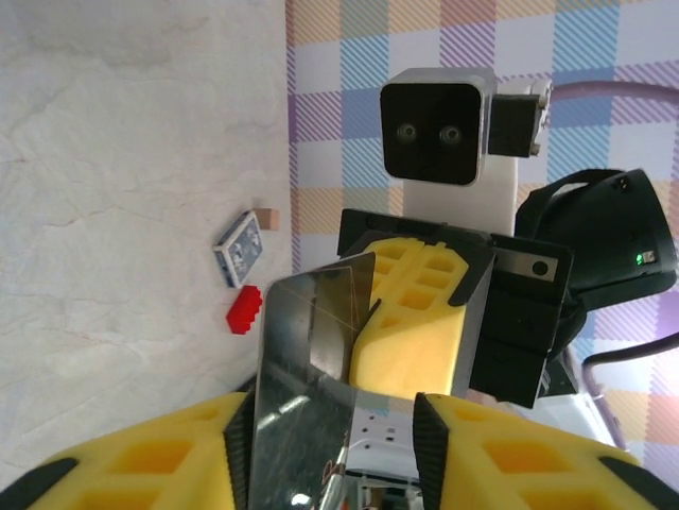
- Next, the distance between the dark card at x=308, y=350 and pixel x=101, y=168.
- Roughly 32.5 cm.
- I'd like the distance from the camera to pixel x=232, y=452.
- Looks like 7.1 cm.
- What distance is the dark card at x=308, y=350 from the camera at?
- About 9.3 cm.
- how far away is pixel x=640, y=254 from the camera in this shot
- It's roughly 21.1 cm from the lens.
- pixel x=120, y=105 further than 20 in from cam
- no
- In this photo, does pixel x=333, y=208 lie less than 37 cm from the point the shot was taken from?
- no
